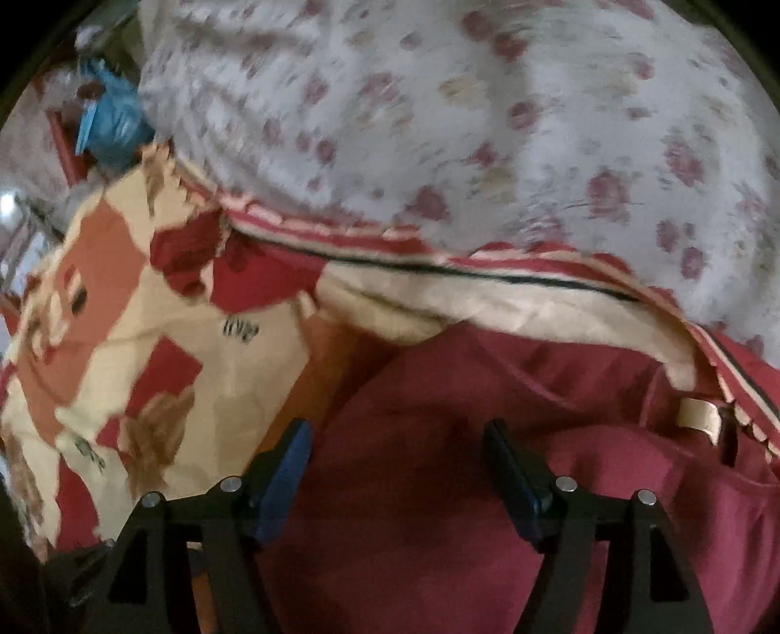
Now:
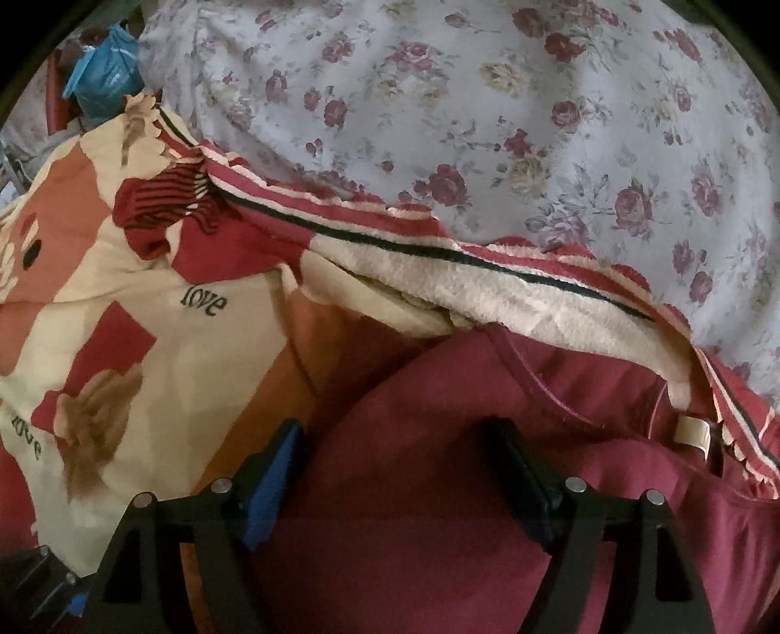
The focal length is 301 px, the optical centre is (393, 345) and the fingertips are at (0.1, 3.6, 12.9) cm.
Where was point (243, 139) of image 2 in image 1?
[254, 181]
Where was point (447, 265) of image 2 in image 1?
[435, 278]
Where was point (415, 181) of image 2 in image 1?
[402, 204]
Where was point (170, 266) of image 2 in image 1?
[208, 301]
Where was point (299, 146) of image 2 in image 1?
[301, 185]
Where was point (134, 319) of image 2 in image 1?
[182, 349]
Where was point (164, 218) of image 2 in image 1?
[197, 261]
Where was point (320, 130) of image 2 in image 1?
[315, 169]
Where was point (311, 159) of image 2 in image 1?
[313, 196]
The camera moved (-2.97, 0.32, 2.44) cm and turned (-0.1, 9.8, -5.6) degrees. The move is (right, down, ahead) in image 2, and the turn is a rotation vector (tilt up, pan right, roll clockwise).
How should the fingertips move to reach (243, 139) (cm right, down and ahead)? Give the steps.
Match in image 1: (254, 181)
Lens distortion: too large to triangulate
Depth ~ 18.5 cm
Right of the camera ~ -12.5 cm
Down from the camera ~ -17.2 cm
From the fingertips = (right, down, depth) - fingertips = (-12.5, -17.2, 18.5) - (0.1, 3.6, 12.9) = (-12.6, -20.8, 5.6) cm
If I closed now, would that point be between the fingertips? no
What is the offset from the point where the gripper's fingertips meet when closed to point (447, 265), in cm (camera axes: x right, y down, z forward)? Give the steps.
Match in image 1: (435, 278)
Lens distortion: small
Without the rotation = (435, 278) rotated by (0.1, -9.8, 5.6) degrees = (390, 280)
Disparity in x = 390 - 447 = -57 px
Pixels from centre = 390 - 393 = -3 px
Depth = (focal length * move right - pixels from centre * move ahead) / disparity = (301 * (-2.97) - (-3) * 2.44) / (-57) = (-893.97 - (-7.32)) / (-57) = -886.65 / (-57) = 15.6 cm
Right of the camera ~ 2.9 cm
Down from the camera ~ -4.3 cm
From the fingertips = (right, down, depth) - fingertips = (2.9, -4.3, 15.6) - (0.1, 3.6, 12.9) = (2.8, -7.9, 2.7) cm
If I closed now, would that point be between the fingertips? no
